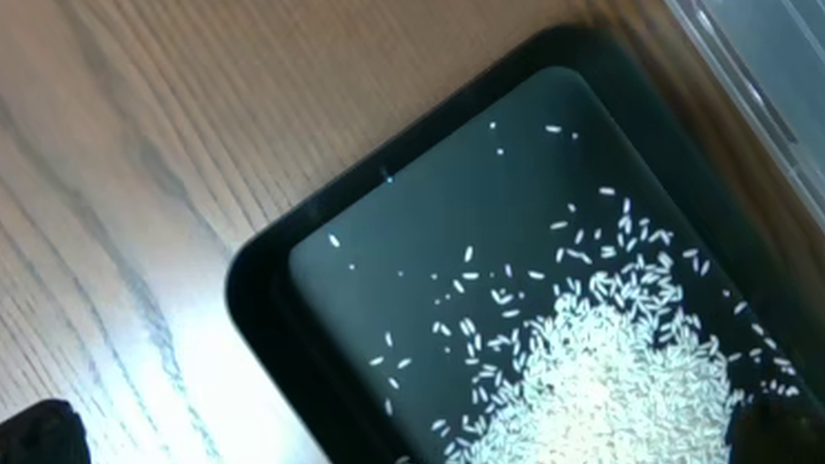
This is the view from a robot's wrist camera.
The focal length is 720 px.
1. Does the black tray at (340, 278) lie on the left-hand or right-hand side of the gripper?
left
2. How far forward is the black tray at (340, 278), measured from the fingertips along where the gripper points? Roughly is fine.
8 inches
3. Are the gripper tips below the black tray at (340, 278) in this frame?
yes
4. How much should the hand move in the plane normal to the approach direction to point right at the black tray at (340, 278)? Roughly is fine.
left by 1 inch; down by 4 inches
